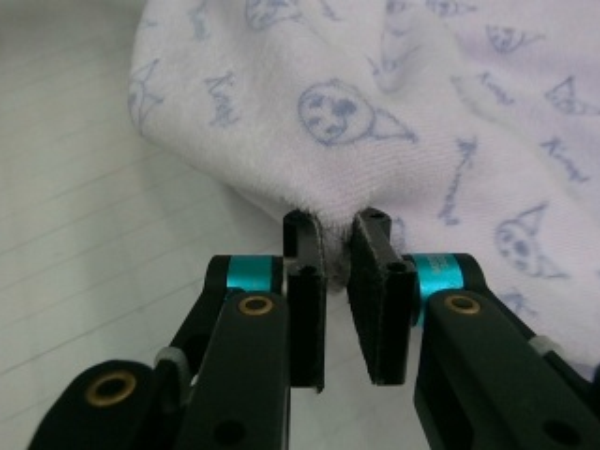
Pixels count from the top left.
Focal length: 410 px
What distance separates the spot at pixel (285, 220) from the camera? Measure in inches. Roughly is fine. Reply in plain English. 4 inches or so.
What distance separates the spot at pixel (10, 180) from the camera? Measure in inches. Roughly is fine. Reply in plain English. 8 inches or so.
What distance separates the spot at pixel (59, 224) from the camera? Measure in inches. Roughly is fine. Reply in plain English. 8 inches or so.
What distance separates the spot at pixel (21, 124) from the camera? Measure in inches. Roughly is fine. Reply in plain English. 9 inches or so.
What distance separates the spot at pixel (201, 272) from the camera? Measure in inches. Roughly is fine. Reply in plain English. 7 inches or so.
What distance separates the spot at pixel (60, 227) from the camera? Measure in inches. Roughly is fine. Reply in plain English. 8 inches or so.
